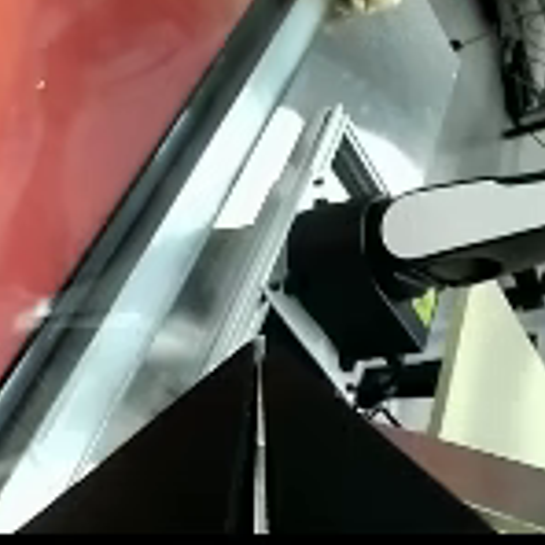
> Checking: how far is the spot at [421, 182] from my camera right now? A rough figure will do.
Estimated at 40 inches.
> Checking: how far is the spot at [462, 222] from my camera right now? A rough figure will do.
Estimated at 25 inches.
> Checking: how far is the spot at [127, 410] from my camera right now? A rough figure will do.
Estimated at 23 inches.
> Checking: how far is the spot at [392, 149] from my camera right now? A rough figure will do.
Estimated at 38 inches.
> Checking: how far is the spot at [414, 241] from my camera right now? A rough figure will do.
Estimated at 26 inches.
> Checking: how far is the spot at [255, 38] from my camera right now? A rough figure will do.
Estimated at 31 inches.
